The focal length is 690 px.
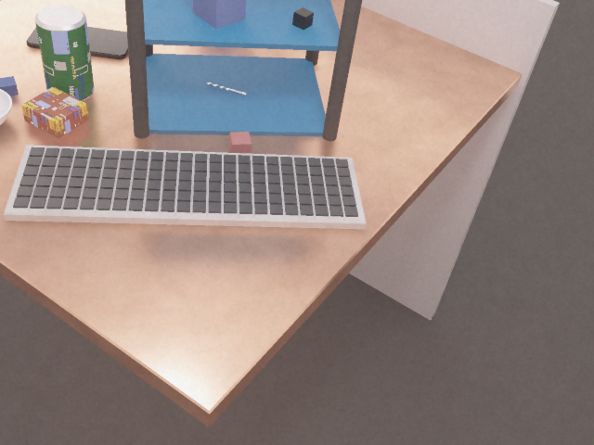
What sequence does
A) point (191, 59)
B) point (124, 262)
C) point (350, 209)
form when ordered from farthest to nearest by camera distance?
point (191, 59), point (350, 209), point (124, 262)

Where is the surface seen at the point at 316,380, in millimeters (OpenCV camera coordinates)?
(44, 347, 1515)

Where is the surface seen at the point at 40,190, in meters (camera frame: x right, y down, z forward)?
(-0.311, -0.039, 0.836)

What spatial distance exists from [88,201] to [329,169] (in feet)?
1.027

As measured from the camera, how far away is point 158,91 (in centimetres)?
102.6

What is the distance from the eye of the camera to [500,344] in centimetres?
164.2

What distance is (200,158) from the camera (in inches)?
35.85

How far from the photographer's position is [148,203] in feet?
2.757

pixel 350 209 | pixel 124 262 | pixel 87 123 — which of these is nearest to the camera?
pixel 124 262

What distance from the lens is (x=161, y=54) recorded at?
109.9 cm

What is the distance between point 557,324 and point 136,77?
1260 mm

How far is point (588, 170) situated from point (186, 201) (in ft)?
5.578

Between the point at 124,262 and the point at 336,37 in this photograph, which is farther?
the point at 336,37

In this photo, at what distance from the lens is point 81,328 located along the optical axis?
2.430ft

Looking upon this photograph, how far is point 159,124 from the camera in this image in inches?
38.15

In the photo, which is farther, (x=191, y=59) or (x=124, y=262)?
(x=191, y=59)

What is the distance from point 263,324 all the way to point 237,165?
25.1 cm

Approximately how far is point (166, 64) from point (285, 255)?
427mm

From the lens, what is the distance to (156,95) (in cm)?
101.9

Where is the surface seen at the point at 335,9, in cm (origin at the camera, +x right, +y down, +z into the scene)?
(7.2, -39.7, 128.7)

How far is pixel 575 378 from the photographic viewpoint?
5.232 feet

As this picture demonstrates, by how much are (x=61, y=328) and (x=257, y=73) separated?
79.8cm
